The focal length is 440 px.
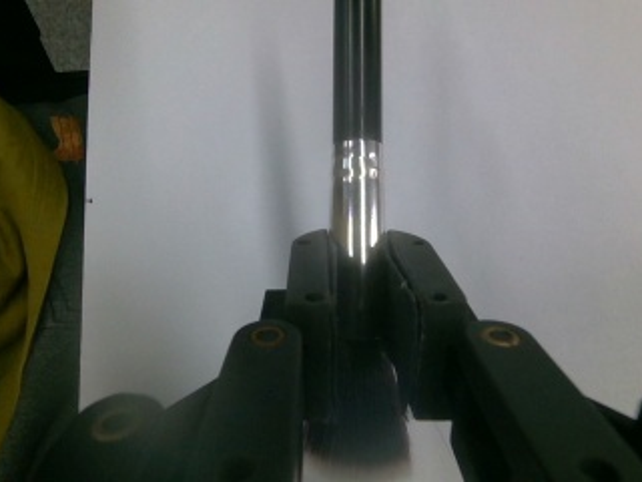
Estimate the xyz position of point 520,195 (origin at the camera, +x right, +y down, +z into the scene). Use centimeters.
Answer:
(8.7, -2.0, 19.0)

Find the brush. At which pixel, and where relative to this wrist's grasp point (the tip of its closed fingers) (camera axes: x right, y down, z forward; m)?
(356, 103), offset (-0.001, -0.033, -0.026)

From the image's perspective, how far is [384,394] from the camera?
8.4 cm

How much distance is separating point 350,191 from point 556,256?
0.442ft

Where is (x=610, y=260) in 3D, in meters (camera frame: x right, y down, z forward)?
(0.122, 0.008, 0.182)

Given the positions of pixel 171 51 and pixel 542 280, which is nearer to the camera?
pixel 542 280

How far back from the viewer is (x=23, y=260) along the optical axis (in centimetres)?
24.9

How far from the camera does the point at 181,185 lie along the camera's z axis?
0.615 feet

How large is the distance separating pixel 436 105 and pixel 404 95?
0.61 inches

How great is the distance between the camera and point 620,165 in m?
0.195

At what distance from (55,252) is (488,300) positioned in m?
0.230

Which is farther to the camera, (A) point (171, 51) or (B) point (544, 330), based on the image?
(A) point (171, 51)

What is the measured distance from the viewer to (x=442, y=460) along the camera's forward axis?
157 mm

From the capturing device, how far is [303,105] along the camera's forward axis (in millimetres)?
201

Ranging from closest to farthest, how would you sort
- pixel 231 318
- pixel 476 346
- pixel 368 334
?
pixel 476 346
pixel 368 334
pixel 231 318

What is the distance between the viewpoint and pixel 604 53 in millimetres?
213

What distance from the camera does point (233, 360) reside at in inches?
2.47

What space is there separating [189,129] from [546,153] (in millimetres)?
162
